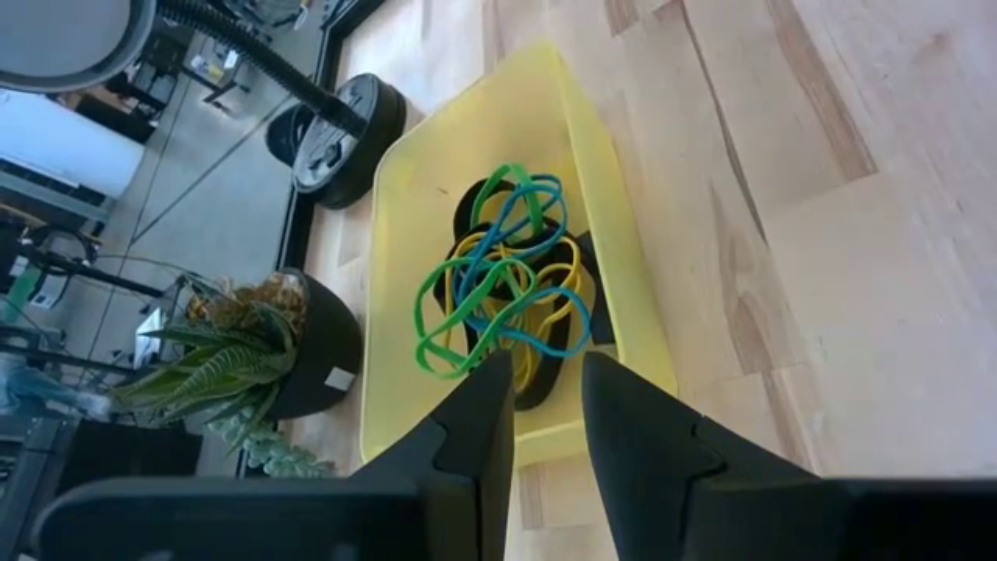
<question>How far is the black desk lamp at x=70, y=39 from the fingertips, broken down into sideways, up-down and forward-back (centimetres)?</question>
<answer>left by 25.4 centimeters / up by 8.9 centimeters / forward by 21.4 centimeters</answer>
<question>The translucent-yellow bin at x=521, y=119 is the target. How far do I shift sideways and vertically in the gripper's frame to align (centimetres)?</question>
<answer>left by 0.1 centimeters / up by 4.6 centimeters</answer>
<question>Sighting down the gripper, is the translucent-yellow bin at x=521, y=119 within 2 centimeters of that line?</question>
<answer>no</answer>
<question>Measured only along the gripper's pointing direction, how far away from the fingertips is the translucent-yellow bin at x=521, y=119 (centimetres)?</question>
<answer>20.0 centimeters</answer>
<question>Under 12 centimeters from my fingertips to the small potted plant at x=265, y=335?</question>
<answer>no</answer>
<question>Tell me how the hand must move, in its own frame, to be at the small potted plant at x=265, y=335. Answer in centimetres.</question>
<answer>left by 14.5 centimeters / down by 6.8 centimeters / forward by 16.0 centimeters</answer>
